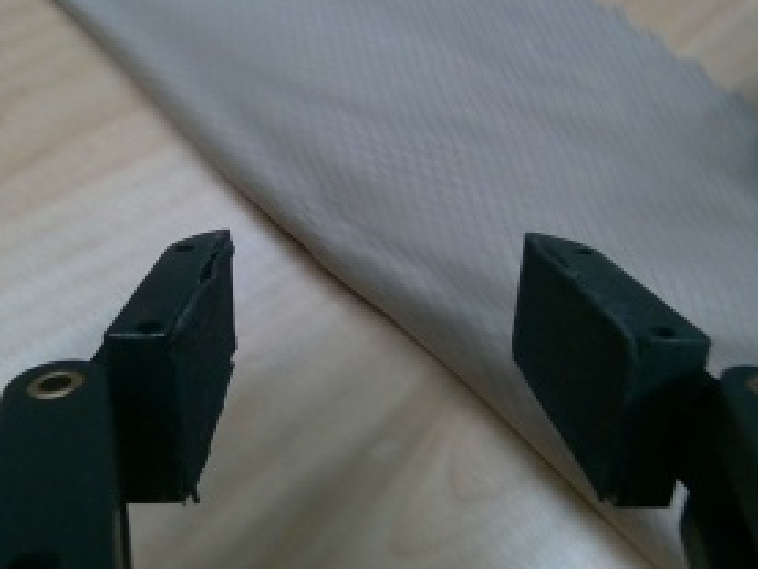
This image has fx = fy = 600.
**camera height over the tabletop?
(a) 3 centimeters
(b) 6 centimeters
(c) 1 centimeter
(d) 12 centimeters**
(d) 12 centimeters

